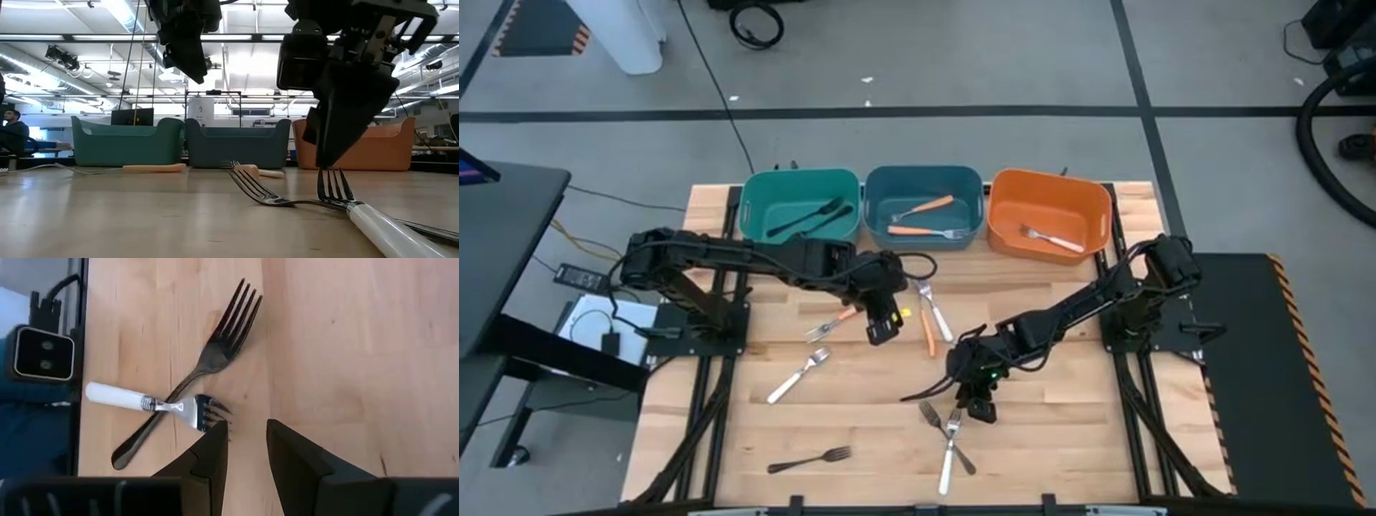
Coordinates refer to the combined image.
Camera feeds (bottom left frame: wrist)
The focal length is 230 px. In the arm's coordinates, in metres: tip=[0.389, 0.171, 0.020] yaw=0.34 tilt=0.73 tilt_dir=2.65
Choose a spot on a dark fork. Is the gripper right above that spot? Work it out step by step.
Dark fork: pixel (193, 372)
Spot straight below the gripper: (269, 426)
Error right in the image ≈ -0.052 m
Error up in the image ≈ 0.035 m
Image right, in the arm's axes = (cos(yaw), sin(yaw)) = (cos(0.34), sin(0.34)) = (0.943, 0.333)
Image up, in the arm's axes = (-sin(yaw), cos(yaw)) = (-0.333, 0.943)
Move = error right × image right + error up × image up = -0.052 × (0.943, 0.333) + 0.035 × (-0.333, 0.943) = (-0.061, 0.016) m
Goal = tip + move = (0.389, 0.171) + (-0.061, 0.016) = (0.328, 0.187) m
Length of the move = √((-0.061)² + 0.016²) = 0.063 m
Lined up (within 0.02 m)? 0.063 ≥ 0.02, so no
